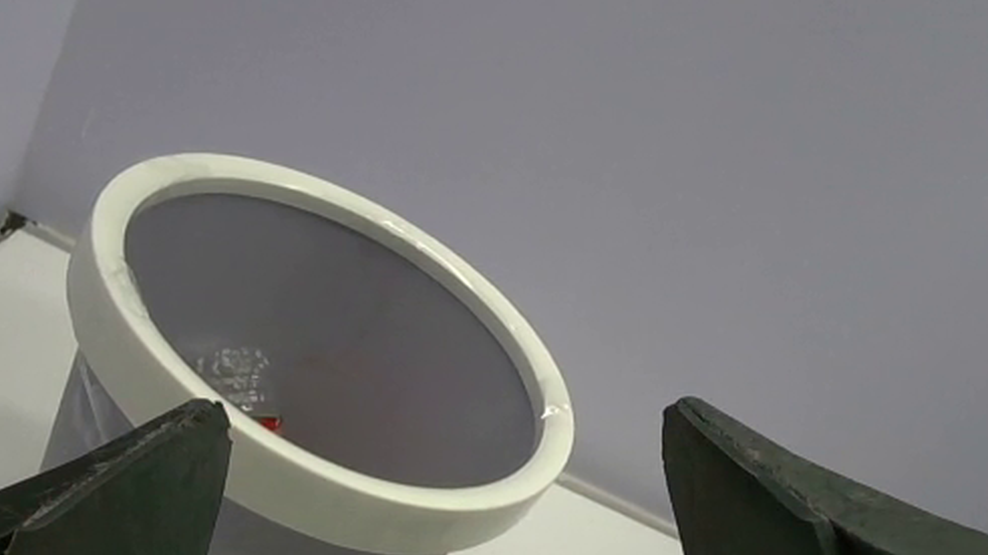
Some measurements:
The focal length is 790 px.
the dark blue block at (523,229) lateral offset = can't see any dark blue block
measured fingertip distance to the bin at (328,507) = 15.0 cm
